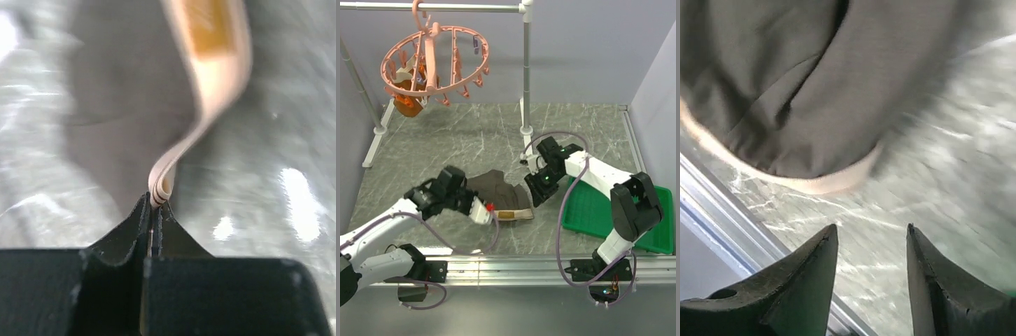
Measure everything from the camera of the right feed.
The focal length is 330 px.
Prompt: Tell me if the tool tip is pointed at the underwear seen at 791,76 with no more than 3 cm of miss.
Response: No

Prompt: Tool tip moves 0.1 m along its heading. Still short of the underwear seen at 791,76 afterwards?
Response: No

